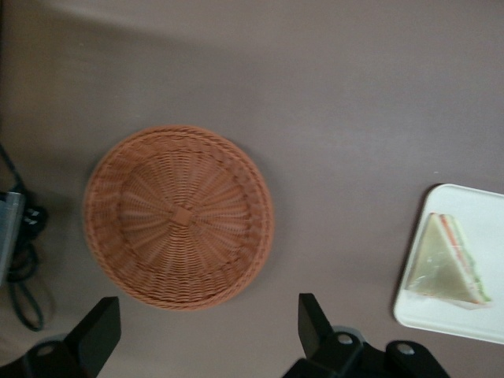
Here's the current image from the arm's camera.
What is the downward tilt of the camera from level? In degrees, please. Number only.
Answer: 82
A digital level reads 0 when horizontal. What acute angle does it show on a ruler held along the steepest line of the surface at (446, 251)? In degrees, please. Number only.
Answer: 1
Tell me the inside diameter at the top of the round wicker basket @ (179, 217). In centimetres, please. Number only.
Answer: 27.5
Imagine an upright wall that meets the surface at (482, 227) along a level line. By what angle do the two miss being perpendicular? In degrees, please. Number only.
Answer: 0
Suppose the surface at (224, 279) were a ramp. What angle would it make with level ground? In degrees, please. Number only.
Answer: 51
